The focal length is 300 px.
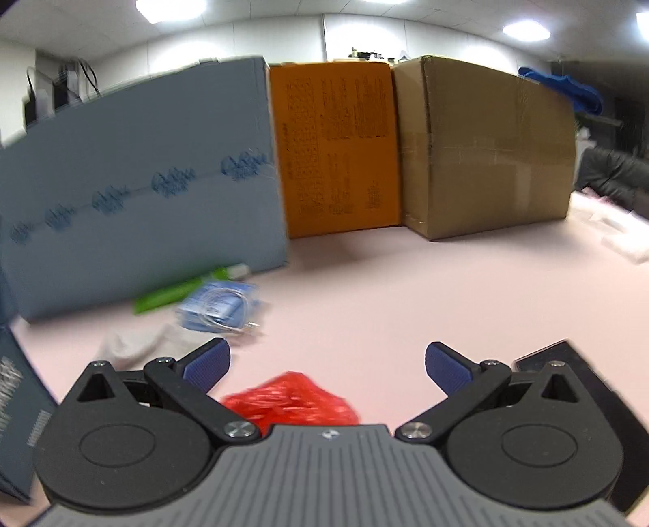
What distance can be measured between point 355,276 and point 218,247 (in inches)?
6.68

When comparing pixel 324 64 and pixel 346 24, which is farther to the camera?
pixel 346 24

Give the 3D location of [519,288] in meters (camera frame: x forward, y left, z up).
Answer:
(0.295, -0.218, -0.022)

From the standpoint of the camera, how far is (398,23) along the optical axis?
10.117 ft

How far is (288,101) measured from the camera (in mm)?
398

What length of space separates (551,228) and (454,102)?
312 millimetres

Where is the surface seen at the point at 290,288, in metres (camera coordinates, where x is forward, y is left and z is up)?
(0.342, 0.043, -0.022)

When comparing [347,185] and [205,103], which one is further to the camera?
[347,185]

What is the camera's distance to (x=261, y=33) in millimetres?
2902

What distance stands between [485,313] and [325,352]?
0.160 m

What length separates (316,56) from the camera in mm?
3165

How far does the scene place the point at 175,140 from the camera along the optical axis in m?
0.286

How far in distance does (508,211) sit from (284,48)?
12.606 ft

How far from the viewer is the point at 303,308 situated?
305 mm

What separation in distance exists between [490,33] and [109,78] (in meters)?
5.617

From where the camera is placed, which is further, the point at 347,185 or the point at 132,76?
the point at 132,76

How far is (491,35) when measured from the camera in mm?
3185

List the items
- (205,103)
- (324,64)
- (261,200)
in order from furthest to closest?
(324,64), (261,200), (205,103)

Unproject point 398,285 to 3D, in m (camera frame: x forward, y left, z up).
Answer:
(0.330, -0.079, -0.018)

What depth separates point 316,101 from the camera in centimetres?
40.5

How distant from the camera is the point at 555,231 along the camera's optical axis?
17.54 inches

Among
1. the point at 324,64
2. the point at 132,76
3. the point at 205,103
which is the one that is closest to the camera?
the point at 205,103

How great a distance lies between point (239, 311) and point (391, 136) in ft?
1.164
